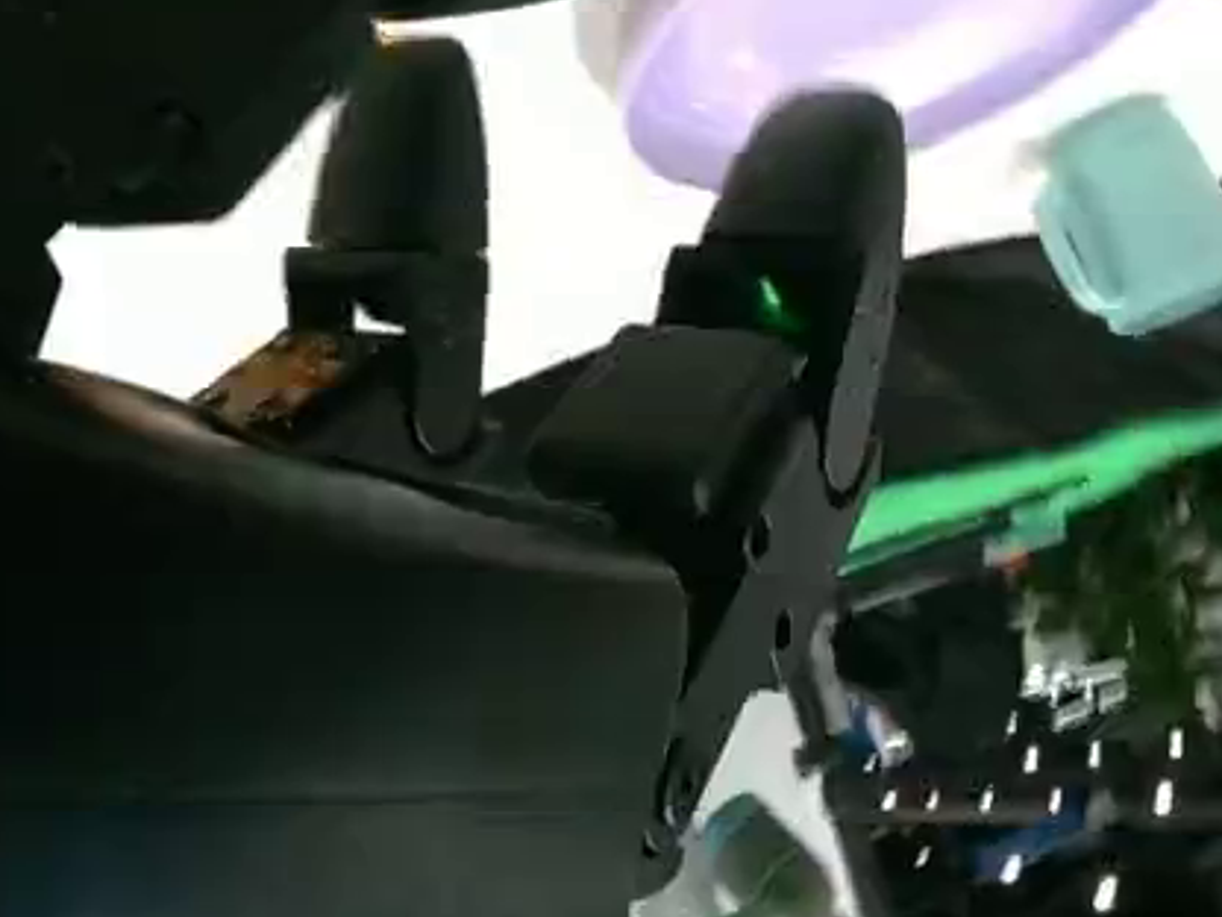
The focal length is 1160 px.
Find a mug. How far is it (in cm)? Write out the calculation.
Pixel: (1144, 236)
Opposite edges: (1053, 269), (1212, 174)
Size in the image = sqrt((1212 - 1053)**2 + (269 - 174)**2) = 185 px
Real size ~ 8.5 cm
Depth = focal length * real size / size in the image = 1160 * 8.5 / 185 = 53.3 cm
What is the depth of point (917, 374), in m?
1.076
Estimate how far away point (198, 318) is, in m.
0.430
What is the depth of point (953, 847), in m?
4.457
